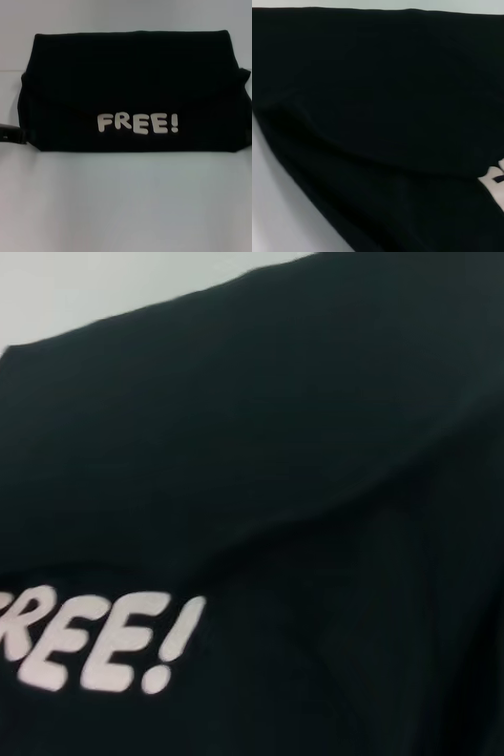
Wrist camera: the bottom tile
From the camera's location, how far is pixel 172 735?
268mm

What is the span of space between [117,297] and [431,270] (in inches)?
13.12

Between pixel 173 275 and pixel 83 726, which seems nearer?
pixel 83 726

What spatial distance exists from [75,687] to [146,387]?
24.5cm

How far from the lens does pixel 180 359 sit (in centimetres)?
48.4

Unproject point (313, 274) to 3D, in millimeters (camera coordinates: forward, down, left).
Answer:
(471, -169, -45)

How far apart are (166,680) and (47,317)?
0.511 m

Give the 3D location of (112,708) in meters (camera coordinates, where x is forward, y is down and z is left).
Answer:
(0.291, 0.093, 0.064)

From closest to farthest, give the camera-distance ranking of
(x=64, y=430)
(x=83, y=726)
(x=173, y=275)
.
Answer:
1. (x=83, y=726)
2. (x=64, y=430)
3. (x=173, y=275)

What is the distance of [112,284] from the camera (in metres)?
0.658

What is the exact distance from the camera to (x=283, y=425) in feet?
1.253

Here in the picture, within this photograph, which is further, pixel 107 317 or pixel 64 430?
pixel 107 317

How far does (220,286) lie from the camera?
0.532 metres

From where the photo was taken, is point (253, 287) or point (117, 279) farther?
point (117, 279)

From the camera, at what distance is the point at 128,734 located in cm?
27.8

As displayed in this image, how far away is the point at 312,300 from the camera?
452 mm

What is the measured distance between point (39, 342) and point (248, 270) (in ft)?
0.754

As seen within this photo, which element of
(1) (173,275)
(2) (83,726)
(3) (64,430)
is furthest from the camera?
(1) (173,275)

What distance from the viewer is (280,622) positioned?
28.6cm

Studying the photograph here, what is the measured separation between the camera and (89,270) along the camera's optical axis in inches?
28.26

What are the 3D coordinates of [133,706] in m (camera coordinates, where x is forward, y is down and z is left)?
(0.286, 0.091, 0.053)

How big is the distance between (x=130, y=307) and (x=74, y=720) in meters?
0.415

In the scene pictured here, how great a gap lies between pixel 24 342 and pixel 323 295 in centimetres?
35.3
